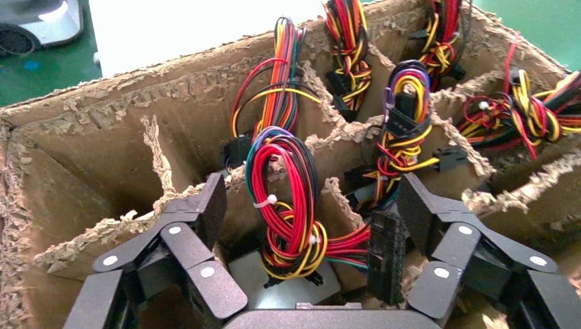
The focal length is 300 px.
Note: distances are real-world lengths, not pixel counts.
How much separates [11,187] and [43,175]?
0.100ft

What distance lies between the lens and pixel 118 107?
0.735 feet

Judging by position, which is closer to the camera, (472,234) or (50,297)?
(472,234)

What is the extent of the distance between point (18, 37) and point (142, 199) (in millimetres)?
2145

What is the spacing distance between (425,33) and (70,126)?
11.97 inches

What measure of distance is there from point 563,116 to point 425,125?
109 millimetres

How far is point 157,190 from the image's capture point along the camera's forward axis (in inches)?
11.98

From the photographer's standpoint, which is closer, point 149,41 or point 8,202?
point 8,202

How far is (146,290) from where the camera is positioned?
3.81 inches

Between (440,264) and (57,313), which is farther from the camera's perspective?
(57,313)

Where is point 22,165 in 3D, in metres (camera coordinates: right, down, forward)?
(-0.182, -0.001, 0.200)

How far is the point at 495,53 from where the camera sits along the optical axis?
25.5 cm

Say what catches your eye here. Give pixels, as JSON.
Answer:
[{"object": "power supply", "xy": [275, 284]}, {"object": "black connector", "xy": [386, 253]}]

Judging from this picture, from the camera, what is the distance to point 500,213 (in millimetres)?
194

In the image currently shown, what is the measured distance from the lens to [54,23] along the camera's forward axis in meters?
1.73

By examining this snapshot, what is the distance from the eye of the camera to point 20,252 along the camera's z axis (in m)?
0.17

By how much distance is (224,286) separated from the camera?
0.258 feet

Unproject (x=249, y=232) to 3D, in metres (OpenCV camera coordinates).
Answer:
(-0.037, 0.057, 0.261)
